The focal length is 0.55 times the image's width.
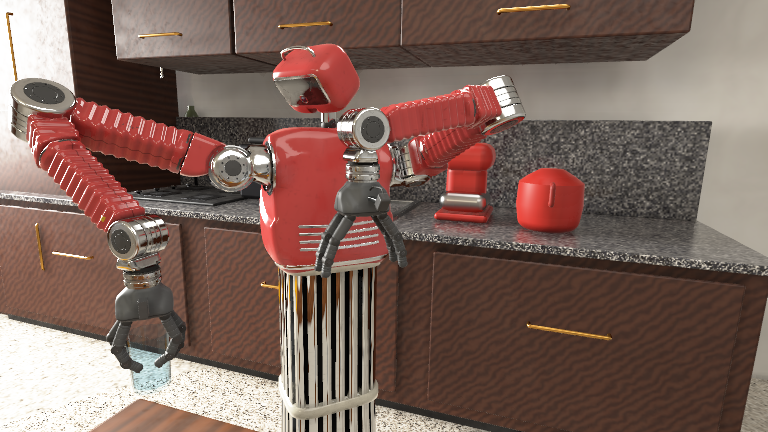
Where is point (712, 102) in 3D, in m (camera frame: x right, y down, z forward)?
(1.785, -0.617, 2.320)

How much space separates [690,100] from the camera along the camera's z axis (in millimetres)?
2350

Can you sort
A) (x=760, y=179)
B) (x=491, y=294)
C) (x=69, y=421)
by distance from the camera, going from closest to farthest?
(x=491, y=294), (x=69, y=421), (x=760, y=179)

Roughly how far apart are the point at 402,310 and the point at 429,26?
129.3 cm

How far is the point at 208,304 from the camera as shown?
2.394 metres

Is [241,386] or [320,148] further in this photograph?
[241,386]

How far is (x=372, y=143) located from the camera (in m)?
0.702

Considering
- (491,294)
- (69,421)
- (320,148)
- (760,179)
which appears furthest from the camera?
(760,179)

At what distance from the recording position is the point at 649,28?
1.626 metres

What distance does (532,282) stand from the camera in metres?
1.767

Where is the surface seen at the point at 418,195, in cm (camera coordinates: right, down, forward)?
(21.9, -13.0, 270.3)

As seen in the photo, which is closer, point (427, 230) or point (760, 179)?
point (427, 230)

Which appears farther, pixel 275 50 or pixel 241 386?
pixel 241 386

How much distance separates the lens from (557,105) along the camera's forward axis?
2.570m

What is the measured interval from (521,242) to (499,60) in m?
1.077

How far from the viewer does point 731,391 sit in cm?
161.8

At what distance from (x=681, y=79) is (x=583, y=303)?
151.9 centimetres

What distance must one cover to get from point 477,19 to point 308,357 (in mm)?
1521

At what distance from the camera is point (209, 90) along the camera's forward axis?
11.018ft

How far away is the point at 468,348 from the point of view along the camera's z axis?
1.910 meters

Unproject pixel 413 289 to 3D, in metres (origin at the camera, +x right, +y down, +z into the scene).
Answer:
(0.136, 0.339, 1.970)

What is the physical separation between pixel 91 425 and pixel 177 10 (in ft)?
6.951

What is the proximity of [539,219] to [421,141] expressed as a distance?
3.258ft
